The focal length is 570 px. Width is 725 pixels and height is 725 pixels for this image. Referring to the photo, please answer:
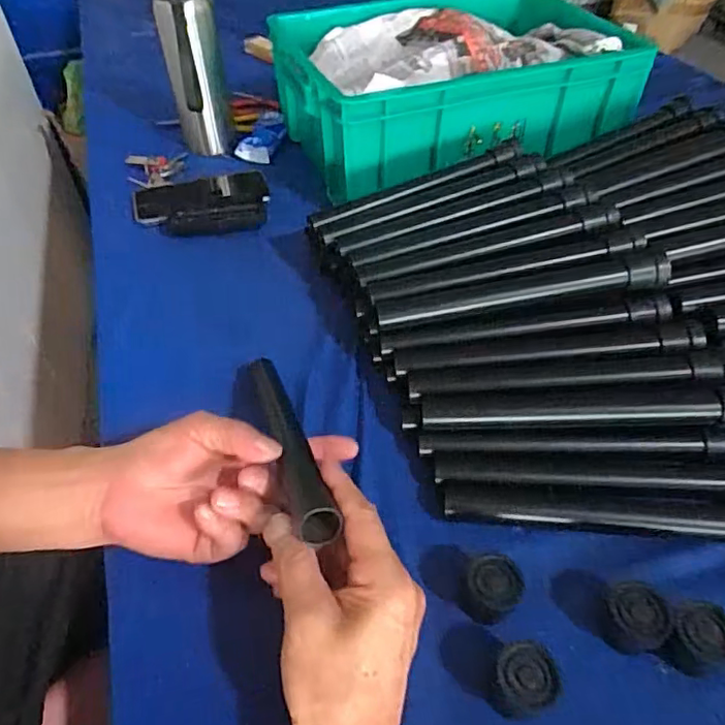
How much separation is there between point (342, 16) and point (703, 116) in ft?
1.568

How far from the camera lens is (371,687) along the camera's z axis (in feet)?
0.888

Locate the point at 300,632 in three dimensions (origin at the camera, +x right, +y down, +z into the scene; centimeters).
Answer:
(-3.1, 13.2, 28.1)

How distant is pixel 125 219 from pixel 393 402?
1.351ft

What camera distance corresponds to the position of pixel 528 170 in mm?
585

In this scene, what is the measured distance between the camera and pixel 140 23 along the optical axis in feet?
3.580

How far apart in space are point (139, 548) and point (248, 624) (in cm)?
15.1

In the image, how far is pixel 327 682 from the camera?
10.63 inches

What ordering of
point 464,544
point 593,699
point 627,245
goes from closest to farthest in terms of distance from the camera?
point 593,699, point 464,544, point 627,245

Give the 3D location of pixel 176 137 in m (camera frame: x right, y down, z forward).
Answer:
(-0.280, -0.337, 0.861)

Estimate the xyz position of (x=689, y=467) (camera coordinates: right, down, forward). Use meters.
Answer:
(0.237, 0.076, 0.415)

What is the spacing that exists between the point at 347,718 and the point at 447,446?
212 mm

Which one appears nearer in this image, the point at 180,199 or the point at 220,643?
the point at 220,643

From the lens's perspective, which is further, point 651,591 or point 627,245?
point 627,245

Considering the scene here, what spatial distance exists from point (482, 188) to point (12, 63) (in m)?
1.387

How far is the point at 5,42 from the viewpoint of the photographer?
1384mm

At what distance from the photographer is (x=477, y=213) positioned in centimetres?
55.2

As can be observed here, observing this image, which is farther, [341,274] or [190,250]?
[190,250]

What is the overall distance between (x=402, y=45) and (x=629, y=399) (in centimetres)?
59.4

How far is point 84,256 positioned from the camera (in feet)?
4.815

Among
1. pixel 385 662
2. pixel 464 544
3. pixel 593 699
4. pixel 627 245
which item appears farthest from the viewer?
pixel 627 245

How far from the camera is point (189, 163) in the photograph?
0.769 m

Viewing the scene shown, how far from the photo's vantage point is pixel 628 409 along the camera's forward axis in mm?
420
